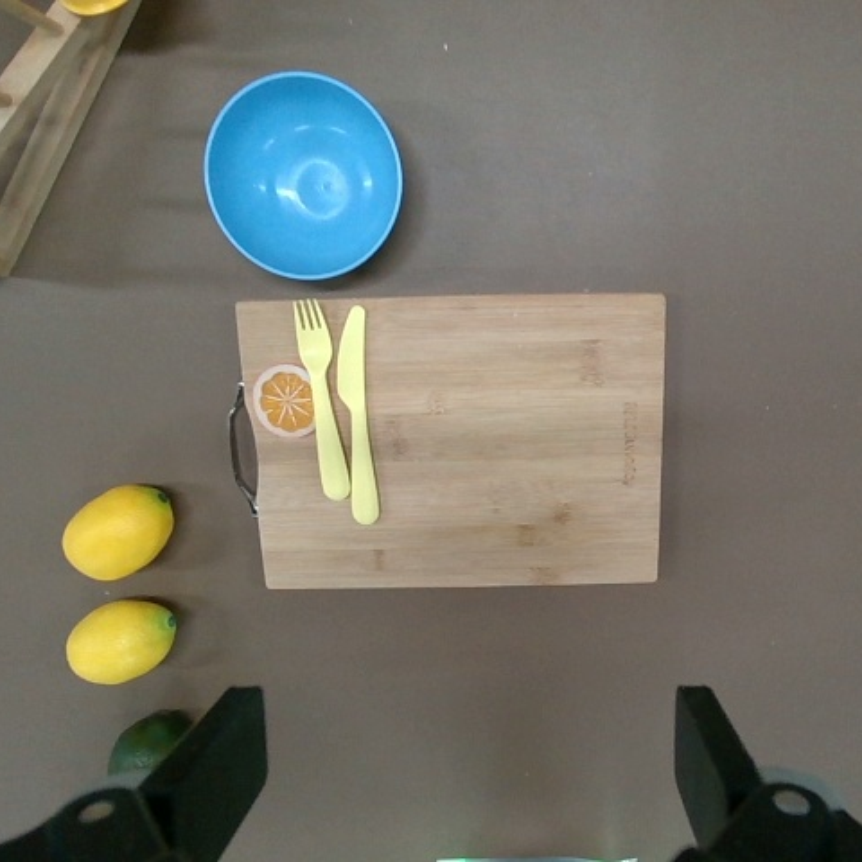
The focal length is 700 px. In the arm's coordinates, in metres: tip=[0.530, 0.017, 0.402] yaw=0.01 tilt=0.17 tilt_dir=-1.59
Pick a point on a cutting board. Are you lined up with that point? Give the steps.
Cutting board: at (516, 404)
Going straight down, the gripper lands at: (504, 389)
Gap right in the image ≈ 0.009 m
Gap up in the image ≈ -0.012 m
Image right, in the arm's axes = (cos(yaw), sin(yaw)) = (cos(0.01), sin(0.01)) = (1.000, 0.010)
Image up, in the arm's axes = (-sin(yaw), cos(yaw)) = (-0.010, 1.000)
Move = gap right · image right + gap up · image up = 0.009 · (1.000, 0.010) + (-0.012) · (-0.010, 1.000) = (0.009, -0.012) m
Target = tip + move = (0.530, 0.017) + (0.009, -0.012) = (0.539, 0.005) m
Length of the move = √(0.009² + (-0.012)²) = 0.015 m
Lined up (within 0.02 m)? 0.015 < 0.02, so yes
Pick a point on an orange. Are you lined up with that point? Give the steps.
Orange: at (281, 403)
Going straight down, the gripper lands at: (504, 389)
Gap right in the image ≈ -0.174 m
Gap up in the image ≈ -0.006 m
Image right, in the arm's axes = (cos(yaw), sin(yaw)) = (cos(0.01), sin(0.01)) = (1.000, 0.010)
Image up, in the arm's axes = (-sin(yaw), cos(yaw)) = (-0.010, 1.000)
Move = gap right · image right + gap up · image up = -0.174 · (1.000, 0.010) + (-0.006) · (-0.010, 1.000) = (-0.174, -0.008) m
Target = tip + move = (0.530, 0.017) + (-0.174, -0.008) = (0.356, 0.009) m
Length of the move = √((-0.174)² + (-0.008)²) = 0.174 m
Lined up (within 0.02 m)? 0.174 ≥ 0.02, so no
